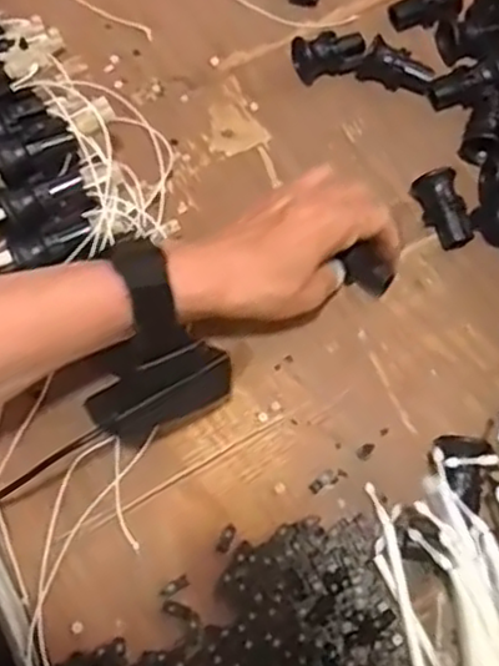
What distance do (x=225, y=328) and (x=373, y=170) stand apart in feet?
0.47

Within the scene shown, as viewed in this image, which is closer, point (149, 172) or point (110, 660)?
point (110, 660)

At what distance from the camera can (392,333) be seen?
47.7cm

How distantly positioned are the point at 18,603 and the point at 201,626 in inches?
3.70

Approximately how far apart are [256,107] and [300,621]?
322 mm

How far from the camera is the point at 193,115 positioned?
0.53 meters

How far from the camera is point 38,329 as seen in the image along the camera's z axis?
362mm

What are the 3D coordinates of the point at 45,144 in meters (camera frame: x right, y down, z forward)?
(-0.115, -0.108, 0.457)

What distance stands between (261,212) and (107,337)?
0.11 m

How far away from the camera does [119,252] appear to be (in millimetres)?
387

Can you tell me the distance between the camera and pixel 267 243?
0.41m

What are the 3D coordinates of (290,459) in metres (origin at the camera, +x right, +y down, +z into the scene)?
(0.024, 0.071, 0.451)

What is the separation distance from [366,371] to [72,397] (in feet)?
0.56

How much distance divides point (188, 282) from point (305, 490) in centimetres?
13.7

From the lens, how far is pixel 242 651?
41.5 centimetres

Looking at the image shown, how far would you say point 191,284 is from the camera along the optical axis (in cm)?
39.2

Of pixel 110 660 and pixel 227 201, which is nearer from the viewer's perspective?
pixel 110 660

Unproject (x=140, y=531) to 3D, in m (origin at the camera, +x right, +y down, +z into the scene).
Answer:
(-0.058, 0.106, 0.439)

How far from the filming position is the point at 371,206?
449 mm

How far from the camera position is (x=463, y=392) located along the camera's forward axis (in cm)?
46.4
